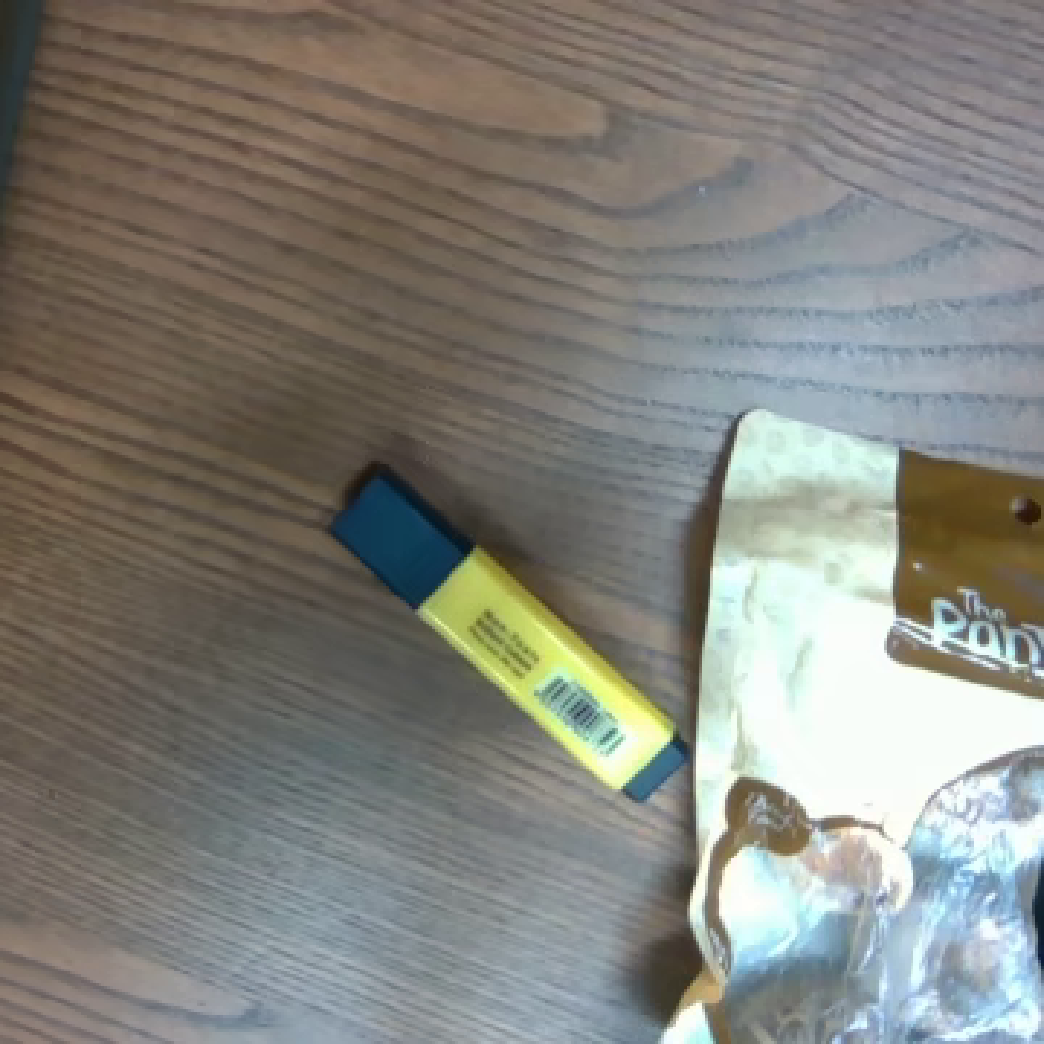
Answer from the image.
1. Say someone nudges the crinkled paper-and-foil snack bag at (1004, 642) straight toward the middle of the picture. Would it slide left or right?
Left
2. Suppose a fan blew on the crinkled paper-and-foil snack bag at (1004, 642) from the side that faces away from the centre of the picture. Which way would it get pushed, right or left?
Left
